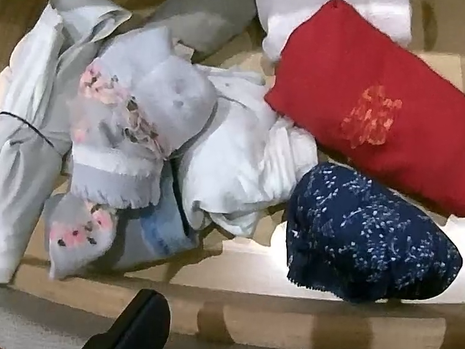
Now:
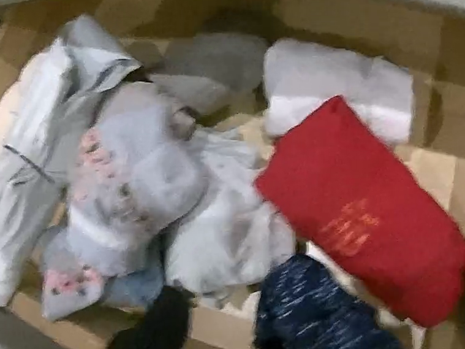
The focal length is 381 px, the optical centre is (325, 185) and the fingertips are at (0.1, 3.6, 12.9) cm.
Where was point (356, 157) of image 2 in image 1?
[364, 46]
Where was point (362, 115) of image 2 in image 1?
[362, 13]
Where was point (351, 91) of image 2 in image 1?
out of view
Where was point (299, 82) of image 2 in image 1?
out of view
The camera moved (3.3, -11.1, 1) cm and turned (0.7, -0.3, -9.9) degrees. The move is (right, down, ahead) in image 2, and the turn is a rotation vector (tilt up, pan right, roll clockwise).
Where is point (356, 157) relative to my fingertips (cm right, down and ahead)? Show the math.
Match in image 1: (364, 46)
Lens distortion: too large to triangulate
Estimated depth ≈ 27.7 cm
Right of the camera = (x − centre x) × depth / focal length = (356 − 325) × 27.7 / 381 = 2.3 cm
Down from the camera = (y − centre y) × depth / focal length = (157 − 185) × 27.7 / 381 = -2.0 cm
From the fingertips = (right, down, depth) − fingertips = (2.3, -2.0, 27.7) − (0.1, 3.6, 12.9) = (2.2, -5.6, 14.8) cm
Between the fingers? no
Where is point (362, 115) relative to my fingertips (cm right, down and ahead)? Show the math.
Match in image 1: (362, 13)
Lens distortion: too large to triangulate
Estimated depth ≈ 30.0 cm
Right of the camera = (x − centre x) × depth / focal length = (362 − 325) × 30.0 / 381 = 2.9 cm
Down from the camera = (y − centre y) × depth / focal length = (115 − 185) × 30.0 / 381 = -5.5 cm
From the fingertips = (right, down, depth) − fingertips = (2.9, -5.5, 30.0) − (0.1, 3.6, 12.9) = (2.8, -9.1, 17.1) cm
Between the fingers? no
